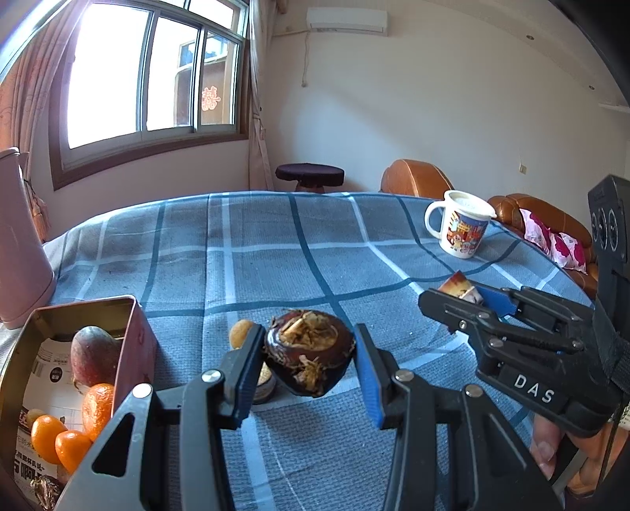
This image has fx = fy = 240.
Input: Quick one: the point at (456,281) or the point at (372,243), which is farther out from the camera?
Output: the point at (372,243)
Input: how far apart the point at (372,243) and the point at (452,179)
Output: about 2.35m
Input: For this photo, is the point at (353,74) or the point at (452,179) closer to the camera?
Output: the point at (353,74)
